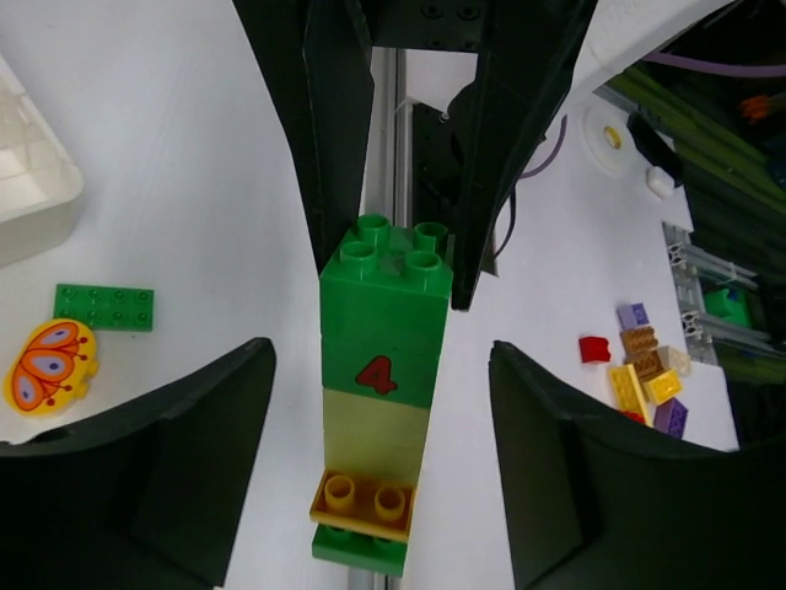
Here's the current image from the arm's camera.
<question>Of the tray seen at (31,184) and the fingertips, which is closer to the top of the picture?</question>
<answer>the tray seen at (31,184)</answer>
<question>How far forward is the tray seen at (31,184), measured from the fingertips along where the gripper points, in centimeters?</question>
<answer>20.3 centimeters</answer>
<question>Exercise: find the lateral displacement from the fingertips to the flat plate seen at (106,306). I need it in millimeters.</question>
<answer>204 millimeters left</answer>
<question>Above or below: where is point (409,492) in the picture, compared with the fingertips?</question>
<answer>below</answer>
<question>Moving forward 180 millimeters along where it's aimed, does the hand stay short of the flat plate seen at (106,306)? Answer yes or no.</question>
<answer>no</answer>
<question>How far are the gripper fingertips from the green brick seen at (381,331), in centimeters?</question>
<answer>2.8 centimeters</answer>
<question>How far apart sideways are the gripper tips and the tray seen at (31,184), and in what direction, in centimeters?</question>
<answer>26.1 centimeters left</answer>
